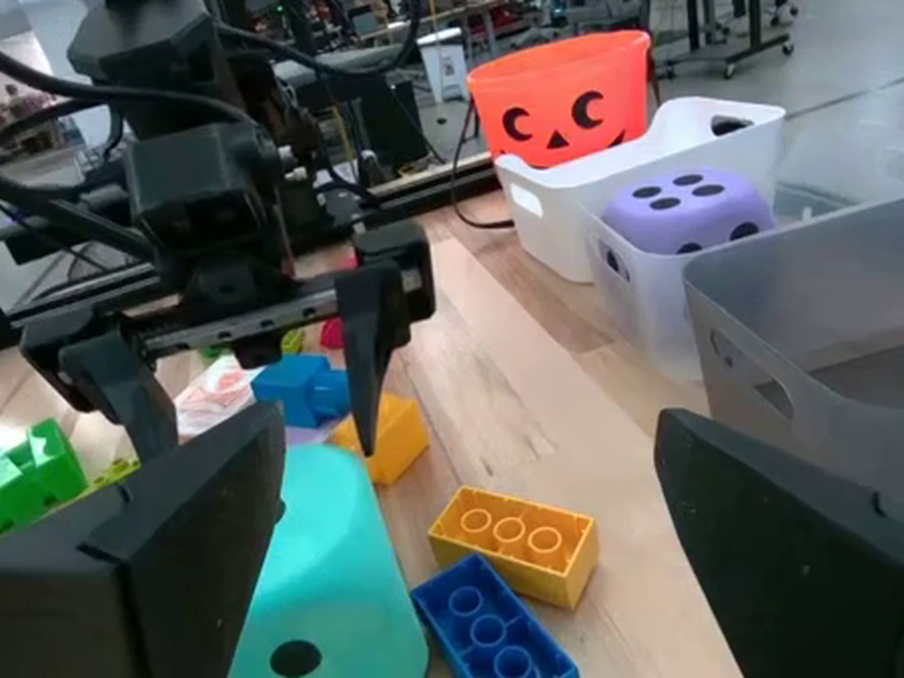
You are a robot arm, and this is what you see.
Prompt: Can you tell how far the yellow brick at (x=534, y=538) is from the camera, in cm?
Response: 27 cm or so.

Prompt: By how much, and which way, is the die at (x=694, y=209) off to the side of the gripper, in cm?
Response: Best guess: 15 cm to the right.

Prompt: Alignment to the yellow brick at (x=534, y=538), two components please: lateral and vertical. (in cm)
Response: Adjust 4 cm to the right and 12 cm down.

Prompt: Give the horizontal offset in the image from the fingertips to the blue brick at (x=498, y=644). (in cm)
Response: Looks like 2 cm to the right.

Prompt: vertical offset, wrist-cam image, gripper line to the blue brick at (x=498, y=644)
(in cm)
Response: Looks like 13 cm down.

